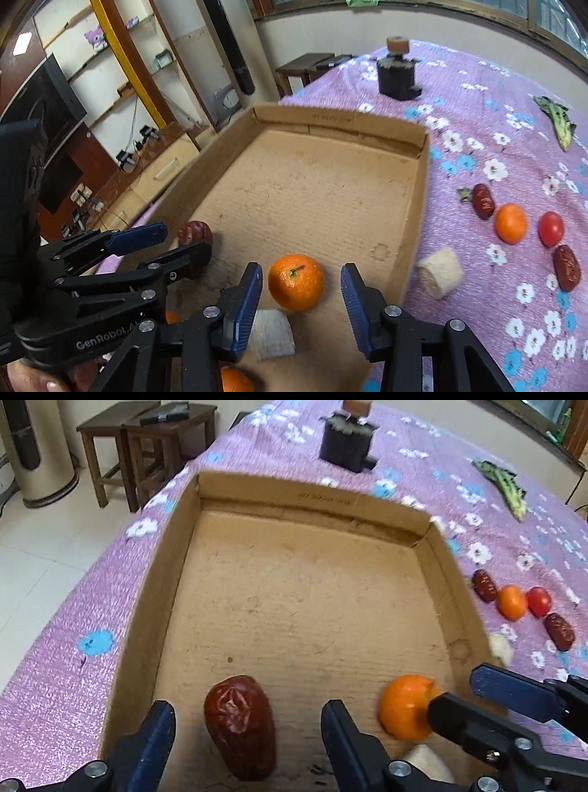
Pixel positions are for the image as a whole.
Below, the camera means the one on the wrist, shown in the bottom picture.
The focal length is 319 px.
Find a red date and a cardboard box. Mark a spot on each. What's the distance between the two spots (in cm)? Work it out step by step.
Red date: pixel (241, 728), depth ~ 12.7 cm
Cardboard box: pixel (310, 501), depth ~ 23.3 cm
Gap in the image plane ~ 14.9 cm
Depth gap = 23.3 - 12.7 = 10.6 cm
Total distance = sqrt(gap in the image plane**2 + depth gap**2) = sqrt(14.9**2 + 10.6**2) = 18.3 cm
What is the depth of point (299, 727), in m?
0.156
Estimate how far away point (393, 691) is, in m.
0.149
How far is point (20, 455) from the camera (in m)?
1.185
